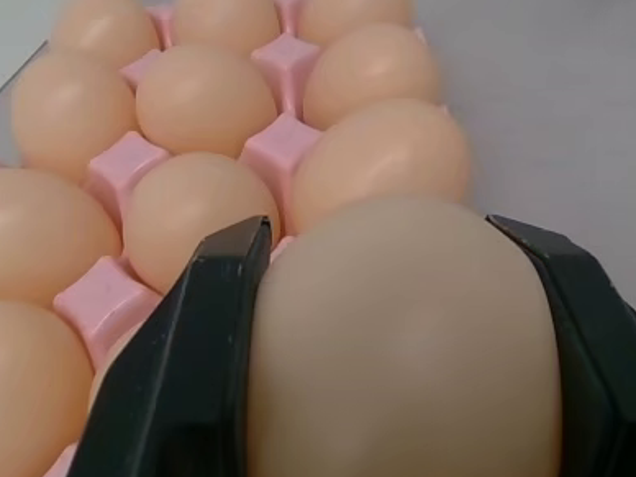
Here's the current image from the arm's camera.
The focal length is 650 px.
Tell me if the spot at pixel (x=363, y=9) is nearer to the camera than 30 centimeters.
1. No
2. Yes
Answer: 2.
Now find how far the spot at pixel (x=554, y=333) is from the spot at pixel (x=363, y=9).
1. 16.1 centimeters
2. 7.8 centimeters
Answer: 1.
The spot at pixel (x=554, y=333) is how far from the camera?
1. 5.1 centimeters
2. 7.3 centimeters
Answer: 2.
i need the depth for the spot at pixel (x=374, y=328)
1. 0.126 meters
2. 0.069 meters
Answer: 2.
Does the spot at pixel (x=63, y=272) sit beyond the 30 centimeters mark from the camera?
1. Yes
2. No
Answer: 2.
